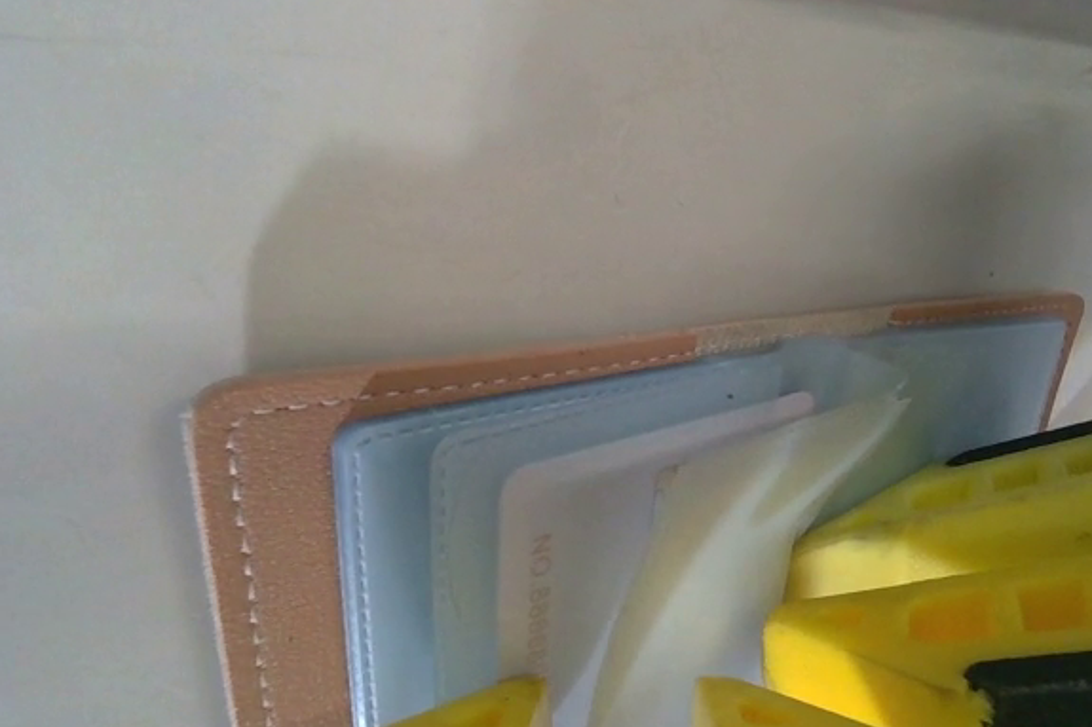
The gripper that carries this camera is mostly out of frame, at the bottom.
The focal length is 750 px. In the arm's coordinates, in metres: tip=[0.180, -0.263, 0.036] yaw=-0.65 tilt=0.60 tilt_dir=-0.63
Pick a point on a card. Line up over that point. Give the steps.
Card: pixel (570, 534)
Where the gripper would land: (568, 658)
Offset right in the picture ≈ 0.001 m
Offset up in the picture ≈ 0.020 m
Picture right, in the arm's axes = (cos(yaw), sin(yaw)) = (cos(-0.65), sin(-0.65)) = (0.796, -0.605)
Picture up, in the arm's axes = (-sin(yaw), cos(yaw)) = (0.605, 0.796)
Move = offset right · picture right + offset up · picture up = 0.001 · (0.796, -0.605) + 0.020 · (0.605, 0.796) = (0.013, 0.015) m
Target = tip + move = (0.180, -0.263) + (0.013, 0.015) = (0.193, -0.248) m
Distance to move = √(0.013² + 0.015²) = 0.01985 m
Already lined up (within 0.02 m)? 0.01985 < 0.02, so yes
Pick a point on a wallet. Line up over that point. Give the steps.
Wallet: pixel (285, 534)
Where the gripper would land: (568, 658)
Offset right in the picture ≈ -0.030 m
Offset up in the picture ≈ 0.030 m
Picture right, in the arm's axes = (cos(yaw), sin(yaw)) = (cos(-0.65), sin(-0.65)) = (0.796, -0.605)
Picture up, in the arm's axes = (-sin(yaw), cos(yaw)) = (0.605, 0.796)
Move = offset right · picture right + offset up · picture up = -0.030 · (0.796, -0.605) + 0.030 · (0.605, 0.796) = (-0.006, 0.042) m
Target = tip + move = (0.180, -0.263) + (-0.006, 0.042) = (0.174, -0.221) m
Distance to move = √((-0.006)² + 0.042²) = 0.042 m
Already lined up (within 0.02 m)? 0.042 ≥ 0.02, so no
